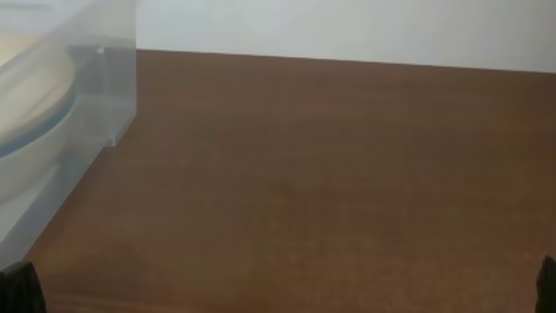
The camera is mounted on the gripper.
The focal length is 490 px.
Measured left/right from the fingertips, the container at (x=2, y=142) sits 6in to the left.
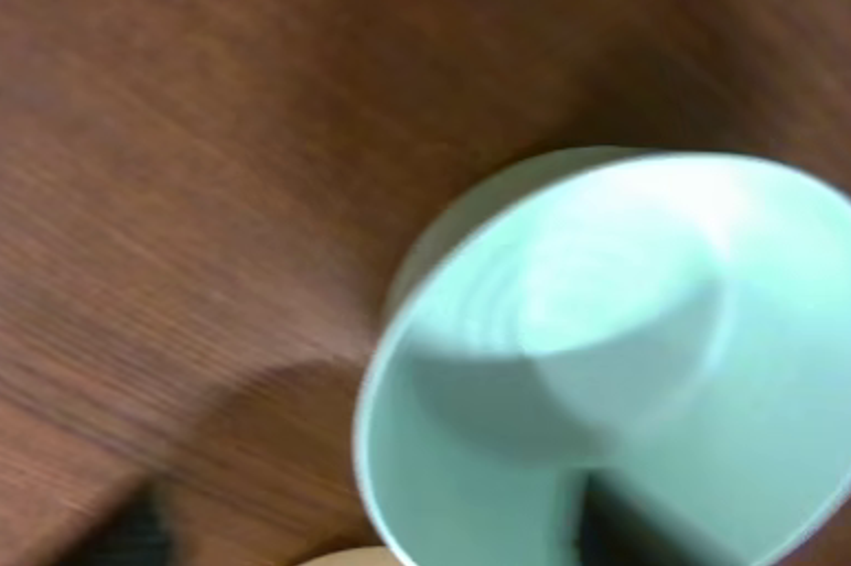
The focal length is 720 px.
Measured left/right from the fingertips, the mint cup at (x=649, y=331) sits 3in to the right.
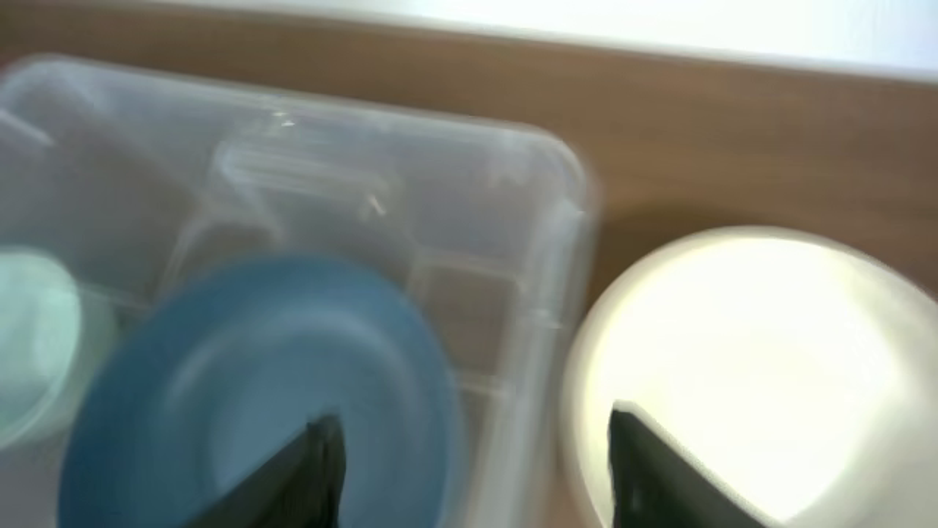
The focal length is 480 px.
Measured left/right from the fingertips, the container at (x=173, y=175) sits 7in to the left.
